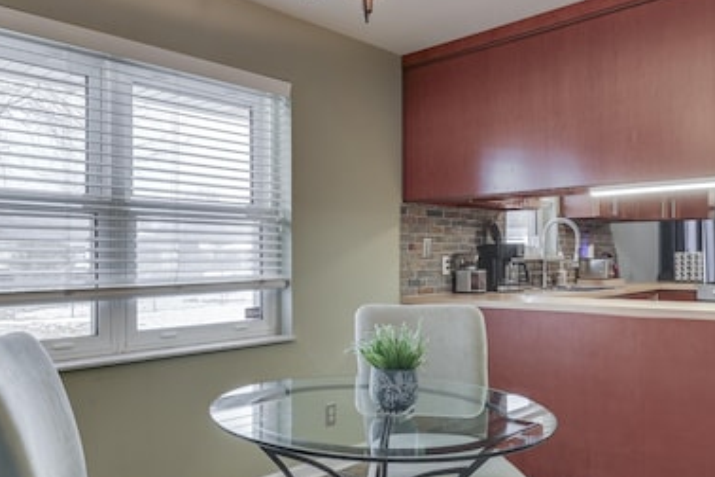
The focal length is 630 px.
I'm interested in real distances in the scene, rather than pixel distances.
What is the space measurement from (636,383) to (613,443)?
1.01 ft

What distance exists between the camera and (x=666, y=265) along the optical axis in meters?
6.38

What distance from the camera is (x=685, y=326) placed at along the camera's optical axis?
2.87 m

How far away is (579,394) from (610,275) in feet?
9.90

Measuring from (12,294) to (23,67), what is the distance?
83cm

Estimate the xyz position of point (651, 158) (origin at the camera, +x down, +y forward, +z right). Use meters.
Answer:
(-0.35, 3.03, 1.30)

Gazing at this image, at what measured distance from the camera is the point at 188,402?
2.63 m

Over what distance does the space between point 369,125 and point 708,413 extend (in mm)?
2143

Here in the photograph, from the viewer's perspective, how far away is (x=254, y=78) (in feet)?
9.73

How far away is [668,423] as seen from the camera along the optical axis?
2.89 metres

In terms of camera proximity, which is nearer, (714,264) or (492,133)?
(492,133)

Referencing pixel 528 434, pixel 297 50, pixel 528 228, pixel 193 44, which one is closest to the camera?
pixel 528 434

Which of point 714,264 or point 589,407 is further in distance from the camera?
point 714,264

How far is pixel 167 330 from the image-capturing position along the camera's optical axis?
2.63m

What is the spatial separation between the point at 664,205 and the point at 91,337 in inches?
190

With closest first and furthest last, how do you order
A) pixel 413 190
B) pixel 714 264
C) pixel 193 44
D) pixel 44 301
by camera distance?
pixel 44 301 < pixel 193 44 < pixel 413 190 < pixel 714 264

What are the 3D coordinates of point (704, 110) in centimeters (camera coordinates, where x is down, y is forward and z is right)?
(-53, 289, 145)

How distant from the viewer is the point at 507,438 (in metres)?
1.60

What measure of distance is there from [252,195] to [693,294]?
387cm

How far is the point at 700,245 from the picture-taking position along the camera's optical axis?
6313mm

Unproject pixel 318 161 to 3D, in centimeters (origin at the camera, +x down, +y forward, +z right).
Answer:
(-40, 330, -21)

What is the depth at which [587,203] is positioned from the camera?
504cm
